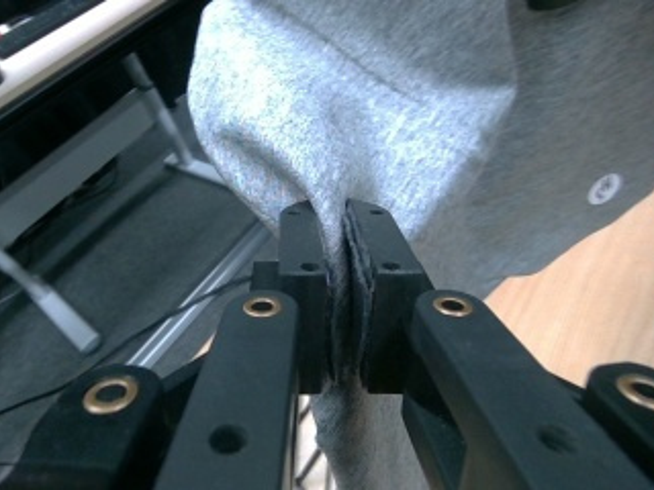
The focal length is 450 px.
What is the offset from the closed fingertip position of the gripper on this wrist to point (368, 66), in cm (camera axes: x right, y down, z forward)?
(1.1, -6.4, 4.3)

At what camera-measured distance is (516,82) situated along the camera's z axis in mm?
165

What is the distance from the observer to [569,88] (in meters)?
0.183

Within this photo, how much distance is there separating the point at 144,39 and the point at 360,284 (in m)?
1.133

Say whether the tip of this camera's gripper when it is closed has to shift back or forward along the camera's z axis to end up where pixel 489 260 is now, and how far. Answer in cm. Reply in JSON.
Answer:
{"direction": "forward", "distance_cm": 10.0}

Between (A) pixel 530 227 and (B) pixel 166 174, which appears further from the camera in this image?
(B) pixel 166 174

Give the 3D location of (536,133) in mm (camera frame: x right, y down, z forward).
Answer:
(86, -46, 187)

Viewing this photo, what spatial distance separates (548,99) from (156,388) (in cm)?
18.2

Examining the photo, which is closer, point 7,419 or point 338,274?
point 338,274

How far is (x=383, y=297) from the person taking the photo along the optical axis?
83mm

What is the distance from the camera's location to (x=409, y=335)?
0.081 m

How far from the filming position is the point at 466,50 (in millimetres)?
156

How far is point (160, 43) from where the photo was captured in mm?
2003

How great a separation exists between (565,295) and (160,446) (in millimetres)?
444

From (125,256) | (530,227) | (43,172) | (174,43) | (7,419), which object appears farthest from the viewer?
(174,43)

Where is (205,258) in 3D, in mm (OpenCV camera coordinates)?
(-418, 46, 1498)

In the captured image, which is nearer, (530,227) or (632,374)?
(632,374)

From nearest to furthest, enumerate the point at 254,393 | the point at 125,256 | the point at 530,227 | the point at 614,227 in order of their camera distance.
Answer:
the point at 254,393, the point at 530,227, the point at 614,227, the point at 125,256

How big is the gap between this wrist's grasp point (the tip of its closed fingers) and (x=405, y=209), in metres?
0.035

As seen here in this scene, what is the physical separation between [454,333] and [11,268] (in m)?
1.676

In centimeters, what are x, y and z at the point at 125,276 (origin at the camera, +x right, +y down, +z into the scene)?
(-71.0, 11.2, 151.9)

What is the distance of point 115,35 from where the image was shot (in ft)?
3.197

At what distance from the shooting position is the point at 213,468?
0.148 feet

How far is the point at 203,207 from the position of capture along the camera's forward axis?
1.683 metres

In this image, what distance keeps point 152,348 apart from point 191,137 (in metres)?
1.103

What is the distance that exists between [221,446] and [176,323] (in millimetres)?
1377

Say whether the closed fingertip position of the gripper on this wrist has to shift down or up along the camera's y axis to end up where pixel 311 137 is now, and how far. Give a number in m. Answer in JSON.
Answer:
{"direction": "up", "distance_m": 0.027}
